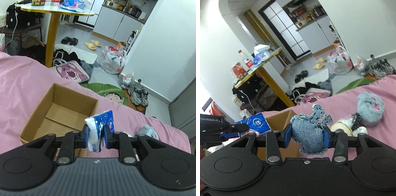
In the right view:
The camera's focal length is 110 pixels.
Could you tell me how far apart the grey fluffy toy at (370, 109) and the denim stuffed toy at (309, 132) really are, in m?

Close to 0.187 metres.

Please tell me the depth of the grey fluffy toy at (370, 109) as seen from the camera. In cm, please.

It's about 22.1 centimetres away.

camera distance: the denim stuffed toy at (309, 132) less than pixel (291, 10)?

Yes

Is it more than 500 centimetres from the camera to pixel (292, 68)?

No

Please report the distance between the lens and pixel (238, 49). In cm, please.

I'd estimate 131.3 centimetres.

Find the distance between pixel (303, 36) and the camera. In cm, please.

It's 213.6 centimetres away.

